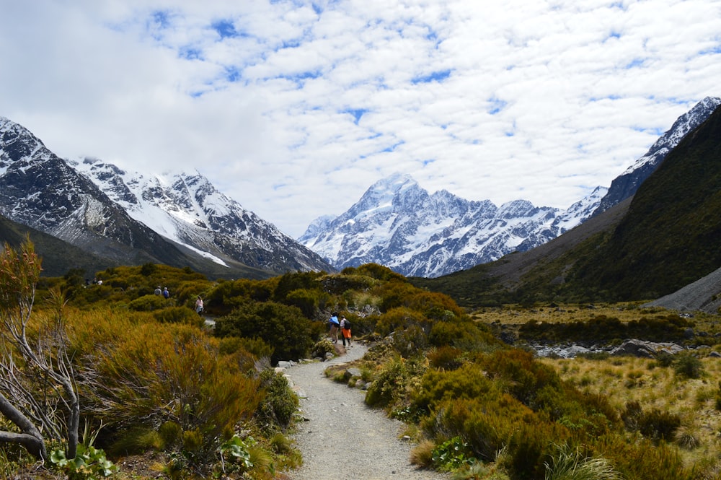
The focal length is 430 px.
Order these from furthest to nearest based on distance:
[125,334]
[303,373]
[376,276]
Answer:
[376,276] > [303,373] > [125,334]

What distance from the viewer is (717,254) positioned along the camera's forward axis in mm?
59156

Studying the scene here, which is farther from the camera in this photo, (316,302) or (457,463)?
(316,302)

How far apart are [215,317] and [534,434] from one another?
76.3 feet

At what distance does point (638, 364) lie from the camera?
18.5m

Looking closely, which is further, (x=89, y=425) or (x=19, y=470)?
(x=89, y=425)

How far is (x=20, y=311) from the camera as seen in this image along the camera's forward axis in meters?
5.04

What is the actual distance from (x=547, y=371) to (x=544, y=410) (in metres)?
2.45

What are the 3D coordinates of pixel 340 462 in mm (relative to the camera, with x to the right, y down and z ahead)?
(-361, 4043, 7879)

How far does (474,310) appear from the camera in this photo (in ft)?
241

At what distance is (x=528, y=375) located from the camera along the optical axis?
34.9 ft

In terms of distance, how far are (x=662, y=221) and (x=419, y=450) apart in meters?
87.4

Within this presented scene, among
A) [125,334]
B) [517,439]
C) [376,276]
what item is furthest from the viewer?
[376,276]

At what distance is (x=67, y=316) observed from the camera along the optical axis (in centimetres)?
884

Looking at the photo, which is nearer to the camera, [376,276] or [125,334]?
[125,334]

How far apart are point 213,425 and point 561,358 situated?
891 inches

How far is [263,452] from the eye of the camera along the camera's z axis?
6930mm

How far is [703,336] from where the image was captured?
2912 cm

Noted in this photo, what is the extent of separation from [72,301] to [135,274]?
43.4ft

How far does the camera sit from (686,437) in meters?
9.66

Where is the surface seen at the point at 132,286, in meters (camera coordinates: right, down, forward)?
(-19.28, 3.90, 36.56)

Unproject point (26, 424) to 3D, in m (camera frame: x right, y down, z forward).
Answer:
(-3.73, 2.05, 4.84)

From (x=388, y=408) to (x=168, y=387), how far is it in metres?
6.08
